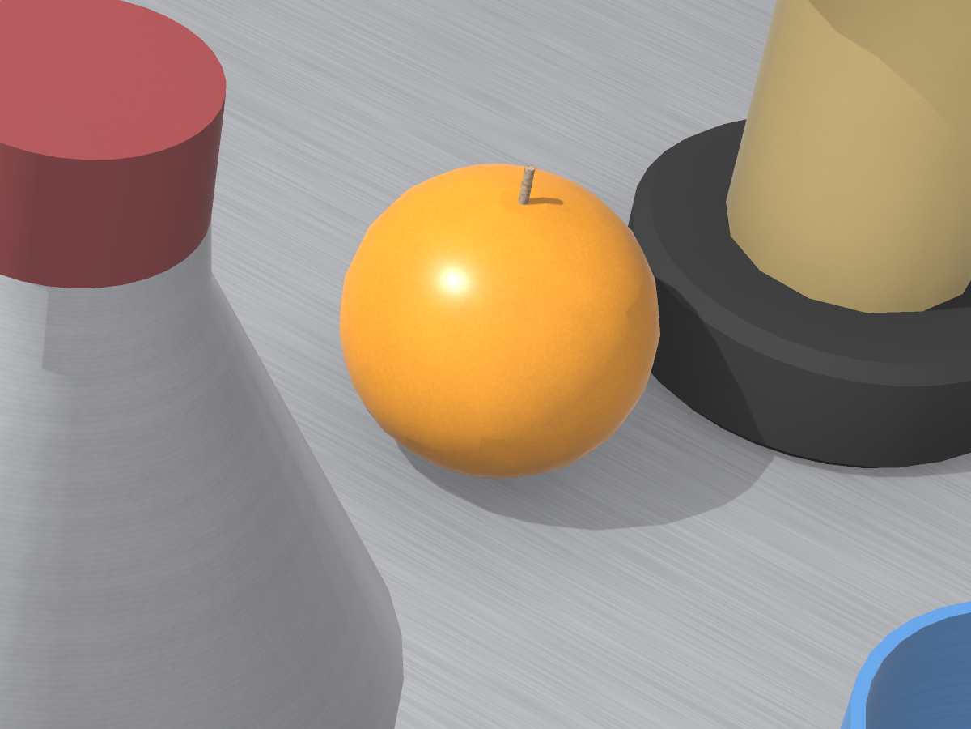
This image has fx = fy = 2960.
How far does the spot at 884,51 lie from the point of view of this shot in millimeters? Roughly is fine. Somewhere near 715 mm.
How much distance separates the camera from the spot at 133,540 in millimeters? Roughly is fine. Maybe 309 mm.
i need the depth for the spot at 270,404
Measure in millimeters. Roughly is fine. Approximately 328 mm.
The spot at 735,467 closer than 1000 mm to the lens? Yes.
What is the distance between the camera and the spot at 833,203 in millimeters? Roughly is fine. 744 mm or so.
